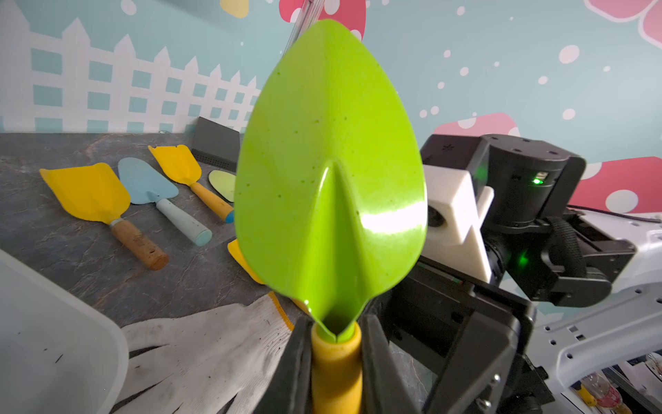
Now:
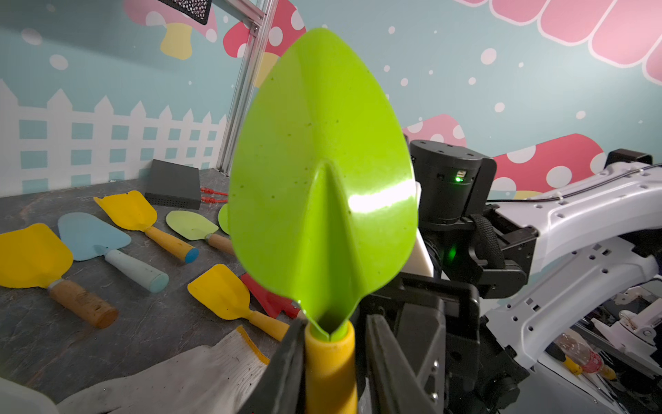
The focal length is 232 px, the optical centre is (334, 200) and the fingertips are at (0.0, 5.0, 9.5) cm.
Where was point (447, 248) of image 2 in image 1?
[515, 251]
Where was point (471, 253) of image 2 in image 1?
[545, 258]
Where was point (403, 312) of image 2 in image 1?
[471, 319]
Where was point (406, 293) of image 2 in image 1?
[476, 301]
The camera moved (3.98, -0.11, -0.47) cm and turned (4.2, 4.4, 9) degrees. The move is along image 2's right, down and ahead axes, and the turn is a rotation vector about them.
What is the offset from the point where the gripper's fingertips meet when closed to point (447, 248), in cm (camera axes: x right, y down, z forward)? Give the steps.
Match in image 1: (515, 251)
Lens distortion: small
Corrected for the turn = (515, 251) rotated by (-4.2, -4.4, -9) degrees = (497, 239)
Shift in x = 497 - 447 = 50 px
Pixels from centre = 497 - 334 = 163 px
Depth = (focal length * move right - pixels from centre * move ahead) / shift = (232 * 3.98 - 163 * (-0.47)) / 50 = (923.36 - (-76.61)) / 50 = 999.97 / 50 = 20.0 cm
Right of the camera ≈ 9.8 cm
Down from the camera ≈ 3.9 cm
From the fingertips = (right, down, depth) - fingertips = (9.8, 3.9, 20.0) - (0.0, 5.0, 9.5) = (9.8, -1.1, 10.5) cm
If I closed now, would that point be between the fingertips? no
